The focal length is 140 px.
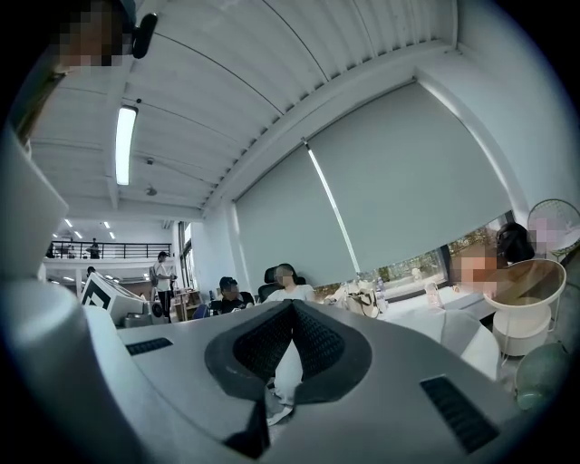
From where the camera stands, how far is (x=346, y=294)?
1175mm

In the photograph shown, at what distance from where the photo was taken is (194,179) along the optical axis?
2128mm

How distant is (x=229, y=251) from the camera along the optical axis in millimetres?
2241

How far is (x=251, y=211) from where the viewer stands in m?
2.254

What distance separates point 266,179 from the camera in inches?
81.84

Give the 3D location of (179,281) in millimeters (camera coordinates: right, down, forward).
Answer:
(-5024, 2140, 4952)

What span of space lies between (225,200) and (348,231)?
2290mm

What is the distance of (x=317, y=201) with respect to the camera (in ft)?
5.102

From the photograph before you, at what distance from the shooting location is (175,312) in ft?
8.274

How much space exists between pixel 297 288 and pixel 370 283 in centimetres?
91.8

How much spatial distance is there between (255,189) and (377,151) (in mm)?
1861

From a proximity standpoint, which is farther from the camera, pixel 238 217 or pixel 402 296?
pixel 238 217

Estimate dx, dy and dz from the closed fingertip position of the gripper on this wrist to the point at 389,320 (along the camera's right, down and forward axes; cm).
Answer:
(74.1, 60.3, 69.7)

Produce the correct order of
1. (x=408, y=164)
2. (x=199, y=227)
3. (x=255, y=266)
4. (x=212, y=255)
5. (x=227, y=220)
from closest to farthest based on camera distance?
(x=408, y=164) < (x=255, y=266) < (x=227, y=220) < (x=212, y=255) < (x=199, y=227)

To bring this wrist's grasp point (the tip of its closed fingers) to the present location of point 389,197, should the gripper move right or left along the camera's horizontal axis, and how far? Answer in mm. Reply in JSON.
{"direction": "right", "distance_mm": 924}

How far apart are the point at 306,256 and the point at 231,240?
55.82 inches

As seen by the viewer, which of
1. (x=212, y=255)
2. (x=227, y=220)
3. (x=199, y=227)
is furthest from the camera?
(x=199, y=227)

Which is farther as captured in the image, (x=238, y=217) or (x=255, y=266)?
(x=238, y=217)

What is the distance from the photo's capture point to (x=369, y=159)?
1.217m

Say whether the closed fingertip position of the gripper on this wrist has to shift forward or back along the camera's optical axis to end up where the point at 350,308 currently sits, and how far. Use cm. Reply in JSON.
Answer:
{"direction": "forward", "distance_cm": 98.1}

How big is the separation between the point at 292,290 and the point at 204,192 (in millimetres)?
2654

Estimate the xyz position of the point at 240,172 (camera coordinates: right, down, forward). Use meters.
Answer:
(-0.838, -0.998, 2.050)

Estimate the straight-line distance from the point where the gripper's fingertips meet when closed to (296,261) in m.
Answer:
1.607

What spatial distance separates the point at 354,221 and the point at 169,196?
332.8 cm

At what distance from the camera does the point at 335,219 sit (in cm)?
142.4

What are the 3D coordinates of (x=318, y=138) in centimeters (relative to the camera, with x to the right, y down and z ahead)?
(34.9, -125.7, 157.2)

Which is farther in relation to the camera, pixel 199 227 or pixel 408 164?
pixel 199 227
